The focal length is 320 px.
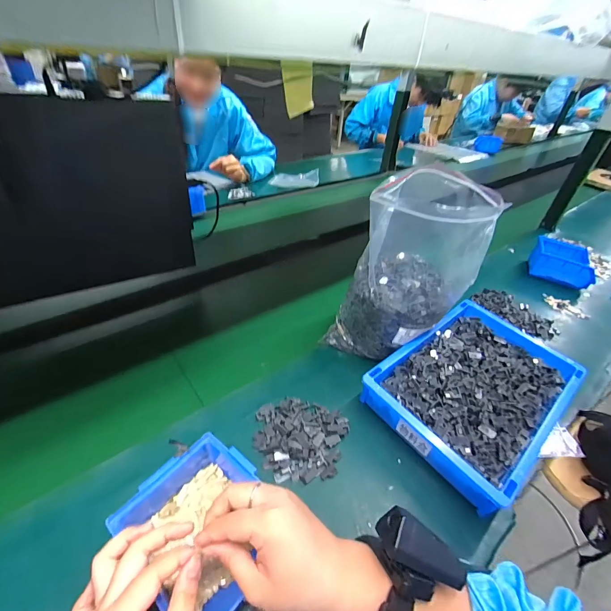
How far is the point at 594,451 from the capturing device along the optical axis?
77.4cm

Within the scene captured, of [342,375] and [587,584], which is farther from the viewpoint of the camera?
[587,584]

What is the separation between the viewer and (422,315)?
18.58 inches

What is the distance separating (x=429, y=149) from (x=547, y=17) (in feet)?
4.894

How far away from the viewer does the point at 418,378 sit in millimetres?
488

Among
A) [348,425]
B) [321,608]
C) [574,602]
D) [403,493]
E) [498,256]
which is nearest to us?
[321,608]

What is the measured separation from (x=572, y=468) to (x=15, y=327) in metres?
1.226

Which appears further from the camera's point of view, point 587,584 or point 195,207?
point 587,584

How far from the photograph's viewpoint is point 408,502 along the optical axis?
0.399 m

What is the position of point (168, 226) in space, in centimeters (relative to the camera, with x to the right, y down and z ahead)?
(-27.7, -16.0, 64.4)

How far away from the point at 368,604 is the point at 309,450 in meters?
0.185

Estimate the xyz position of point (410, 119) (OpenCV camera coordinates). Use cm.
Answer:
(63.1, -111.6, 190.9)

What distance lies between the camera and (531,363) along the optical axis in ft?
1.749

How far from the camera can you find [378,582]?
0.814 feet

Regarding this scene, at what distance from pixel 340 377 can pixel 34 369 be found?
0.507 m

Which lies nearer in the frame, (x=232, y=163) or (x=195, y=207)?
(x=195, y=207)

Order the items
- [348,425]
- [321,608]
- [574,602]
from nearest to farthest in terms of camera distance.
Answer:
1. [321,608]
2. [574,602]
3. [348,425]

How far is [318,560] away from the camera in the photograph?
0.244 metres

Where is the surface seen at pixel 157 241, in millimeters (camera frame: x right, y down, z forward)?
(-301, -130, 647)

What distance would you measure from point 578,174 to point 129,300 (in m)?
1.254

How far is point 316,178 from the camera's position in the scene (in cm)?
129.3

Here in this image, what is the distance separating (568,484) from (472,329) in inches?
19.55

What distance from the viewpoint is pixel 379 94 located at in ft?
6.430
